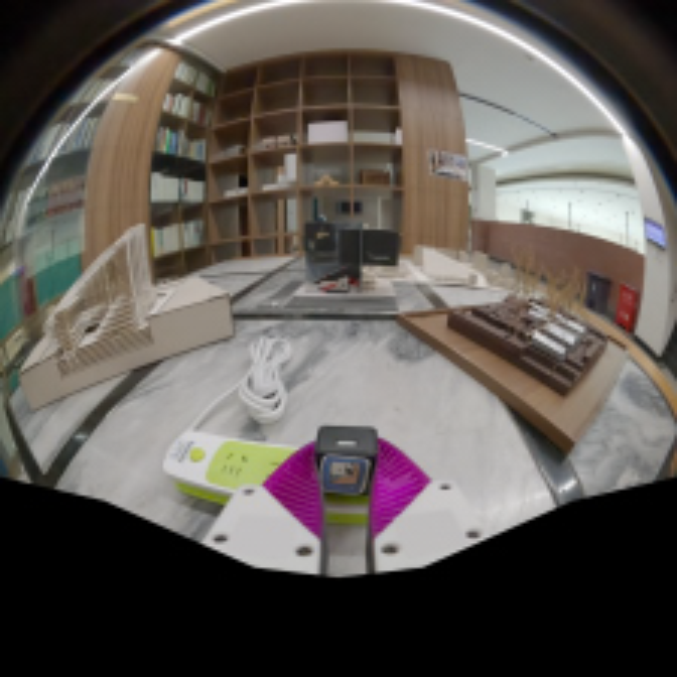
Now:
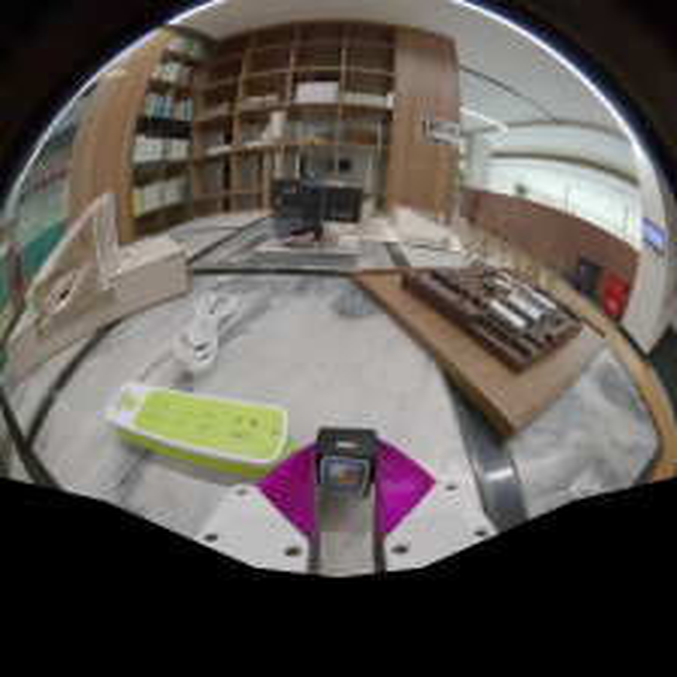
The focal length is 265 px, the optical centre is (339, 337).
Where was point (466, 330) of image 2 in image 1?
[516, 363]
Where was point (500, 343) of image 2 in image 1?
[547, 370]
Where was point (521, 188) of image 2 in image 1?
[527, 213]
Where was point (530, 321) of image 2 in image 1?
[568, 347]
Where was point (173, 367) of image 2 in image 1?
[236, 415]
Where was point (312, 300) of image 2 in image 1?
[368, 344]
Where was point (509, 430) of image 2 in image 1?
[569, 445]
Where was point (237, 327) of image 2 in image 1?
[298, 373]
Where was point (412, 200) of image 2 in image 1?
[428, 240]
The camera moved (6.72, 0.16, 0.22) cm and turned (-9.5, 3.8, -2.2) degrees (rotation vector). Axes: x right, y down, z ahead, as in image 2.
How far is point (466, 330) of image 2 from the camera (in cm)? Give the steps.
Same point in image 1: (516, 363)
Lens distortion: too large to triangulate
Estimated depth ≈ 37.9 cm
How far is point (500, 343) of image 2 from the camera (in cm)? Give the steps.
Same point in image 1: (547, 370)
Lens distortion: too large to triangulate
Estimated depth ≈ 33.5 cm
